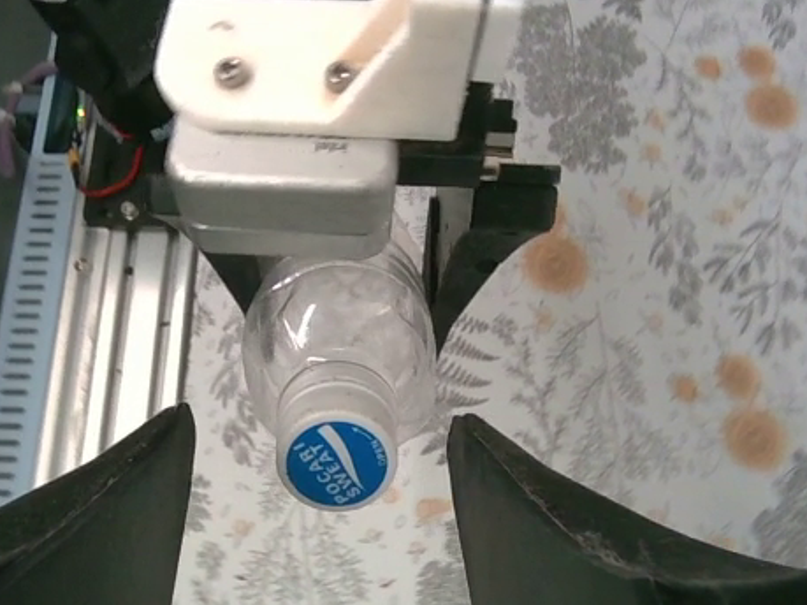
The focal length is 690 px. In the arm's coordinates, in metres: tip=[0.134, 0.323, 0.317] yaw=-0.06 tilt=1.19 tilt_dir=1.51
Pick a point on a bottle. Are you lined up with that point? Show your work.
Bottle: pixel (338, 336)
Going straight down, the gripper lands at: (321, 434)
Error right in the picture ≈ 0.004 m
Error up in the picture ≈ 0.031 m
Picture right, in the arm's axes = (cos(yaw), sin(yaw)) = (cos(-0.06), sin(-0.06)) = (0.998, -0.060)
Picture up, in the arm's axes = (-sin(yaw), cos(yaw)) = (0.060, 0.998)
Move = error right · picture right + error up · picture up = 0.004 · (0.998, -0.060) + 0.031 · (0.060, 0.998) = (0.006, 0.031) m
Goal = tip + move = (0.134, 0.323) + (0.006, 0.031) = (0.140, 0.354) m
Length of the move = √(0.006² + 0.031²) = 0.032 m
Lined up (within 0.02 m)? 0.032 ≥ 0.02, so no
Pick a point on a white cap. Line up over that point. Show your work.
White cap: pixel (334, 456)
Going straight down, the gripper lands at: (321, 434)
Error right in the picture ≈ 0.003 m
Error up in the picture ≈ -0.004 m
Picture right, in the arm's axes = (cos(yaw), sin(yaw)) = (cos(-0.06), sin(-0.06)) = (0.998, -0.060)
Picture up, in the arm's axes = (-sin(yaw), cos(yaw)) = (0.060, 0.998)
Move = error right · picture right + error up · picture up = 0.003 · (0.998, -0.060) + (-0.004) · (0.060, 0.998) = (0.003, -0.004) m
Goal = tip + move = (0.134, 0.323) + (0.003, -0.004) = (0.137, 0.319) m
Length of the move = √(0.003² + (-0.004)²) = 0.005 m
Lined up to begin with (within 0.02 m)? 0.005 < 0.02, so yes
